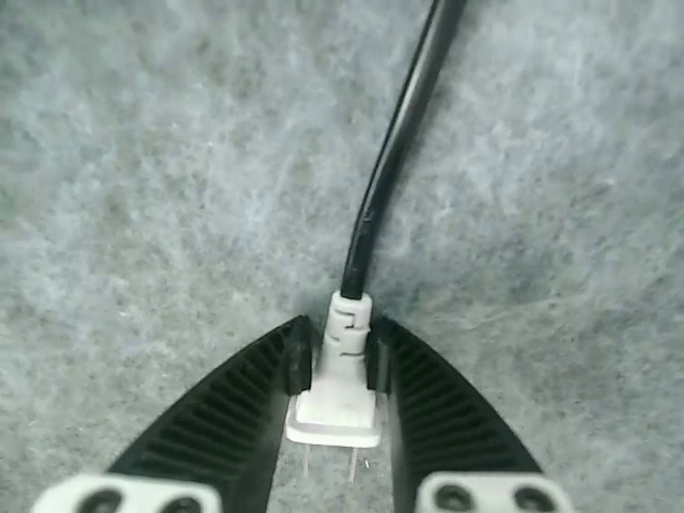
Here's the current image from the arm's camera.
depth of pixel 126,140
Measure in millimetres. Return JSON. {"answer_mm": 111}
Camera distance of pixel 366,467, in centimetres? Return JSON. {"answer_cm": 15.6}
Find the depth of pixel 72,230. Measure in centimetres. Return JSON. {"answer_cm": 12.3}
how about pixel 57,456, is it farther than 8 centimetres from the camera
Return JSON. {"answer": true}
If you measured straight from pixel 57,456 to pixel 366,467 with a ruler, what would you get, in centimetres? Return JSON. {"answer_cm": 10.5}
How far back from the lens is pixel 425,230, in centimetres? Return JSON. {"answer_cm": 11.8}
